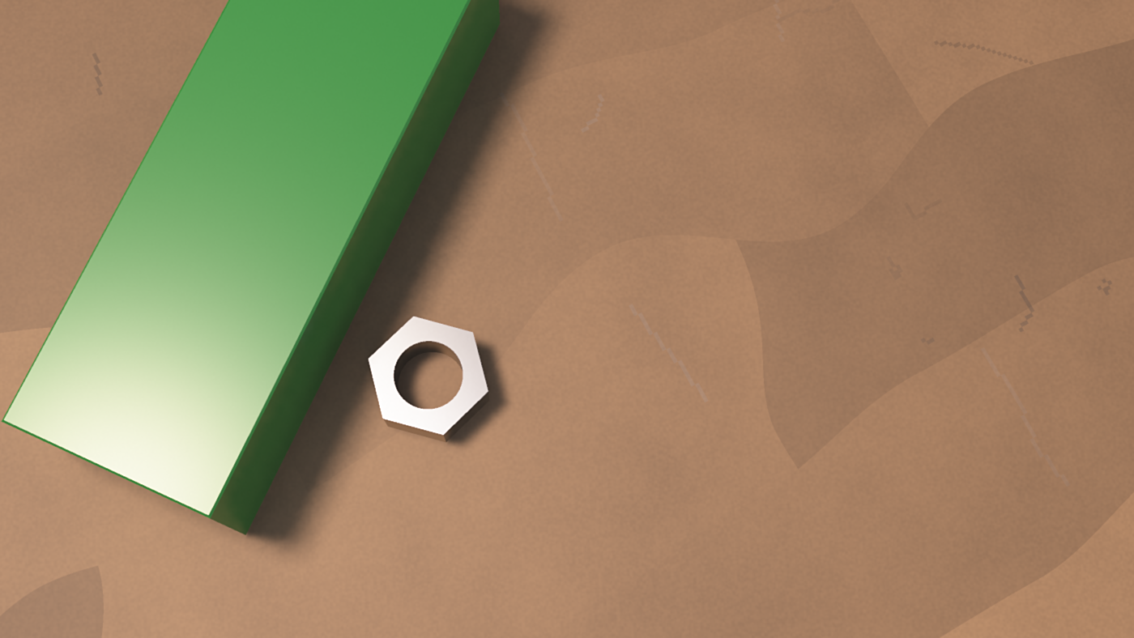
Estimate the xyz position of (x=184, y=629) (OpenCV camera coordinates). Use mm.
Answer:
(-68, 55, 283)

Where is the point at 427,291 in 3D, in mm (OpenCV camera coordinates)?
(-26, -5, 297)

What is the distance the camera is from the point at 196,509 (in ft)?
0.835

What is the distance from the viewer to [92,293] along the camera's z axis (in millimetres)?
262

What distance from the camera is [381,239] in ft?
0.950

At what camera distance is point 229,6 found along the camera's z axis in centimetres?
27.3

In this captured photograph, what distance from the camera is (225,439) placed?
0.843ft

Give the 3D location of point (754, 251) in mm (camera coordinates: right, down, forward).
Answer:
(35, -13, 301)

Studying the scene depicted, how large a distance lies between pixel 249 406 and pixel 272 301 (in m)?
0.018

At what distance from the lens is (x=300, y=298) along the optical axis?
26.2 centimetres

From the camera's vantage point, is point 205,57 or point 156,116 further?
point 156,116

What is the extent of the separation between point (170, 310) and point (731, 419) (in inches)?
4.05

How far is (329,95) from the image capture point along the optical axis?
27.0 centimetres

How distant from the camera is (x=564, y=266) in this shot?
0.299 m

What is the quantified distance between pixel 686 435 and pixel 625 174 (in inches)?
2.02

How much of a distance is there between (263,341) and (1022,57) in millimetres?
157

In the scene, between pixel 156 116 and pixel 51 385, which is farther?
pixel 156 116

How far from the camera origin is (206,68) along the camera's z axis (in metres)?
0.271

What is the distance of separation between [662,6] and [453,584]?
0.389ft

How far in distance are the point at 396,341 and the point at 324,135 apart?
40 mm
